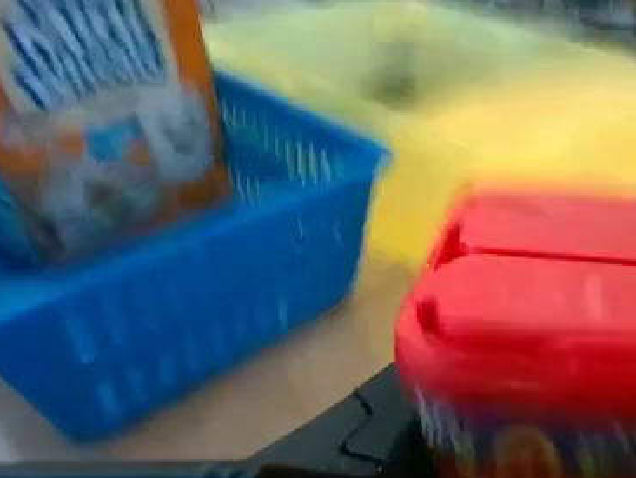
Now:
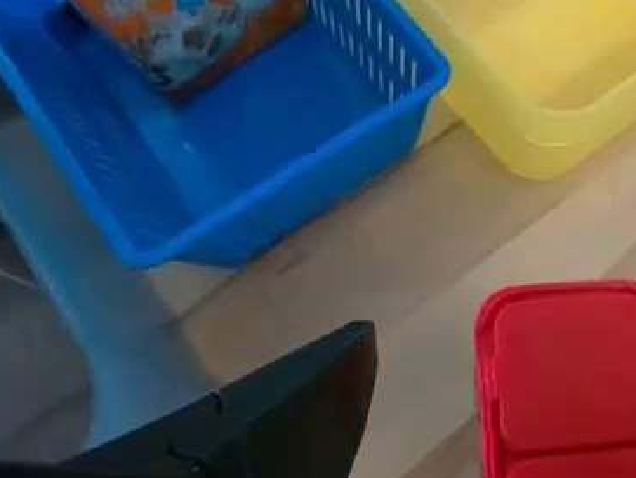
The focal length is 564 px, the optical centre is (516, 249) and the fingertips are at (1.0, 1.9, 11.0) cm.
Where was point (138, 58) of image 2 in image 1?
[26, 205]
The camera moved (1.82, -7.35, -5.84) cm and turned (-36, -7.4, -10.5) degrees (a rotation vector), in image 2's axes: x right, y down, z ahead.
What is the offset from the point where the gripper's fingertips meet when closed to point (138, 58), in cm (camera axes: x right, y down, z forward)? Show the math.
Match in image 1: (26, 205)
Lens distortion: small
With the camera's turn undone = (26, 205) rotated by (36, 7.4, 10.5) degrees = (56, -317)
Disparity in y = -317 − 58 = -375 px
Pixels from centre = -317 − 249 = -566 px
Depth = (focal length × move down − pixels from centre × move ahead) / disparity = (564 × (-7.35) − (-566) × (-5.84)) / (-375) = (-4145.4 − 3305.44) / (-375) = -7450.84 / (-375) = 19.9 cm
Right of the camera ≈ -13.5 cm
Down from the camera ≈ -6.8 cm
From the fingertips = (right, down, depth) − fingertips = (-13.5, -6.8, 19.9) − (1.0, 1.9, 11.0) = (-14.5, -8.7, 8.9) cm
Between the fingers? no
